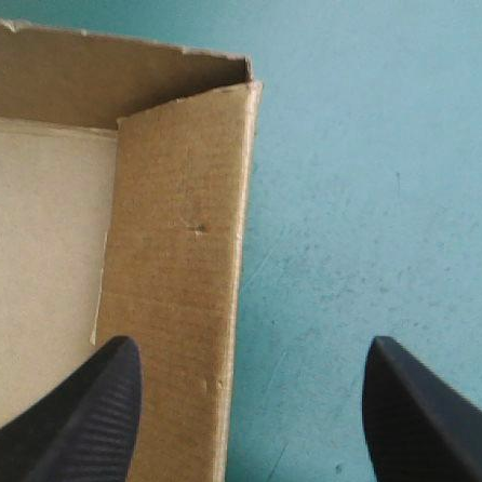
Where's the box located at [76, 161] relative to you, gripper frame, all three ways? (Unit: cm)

9.6 to the left / 0.6 up / 19.0 forward

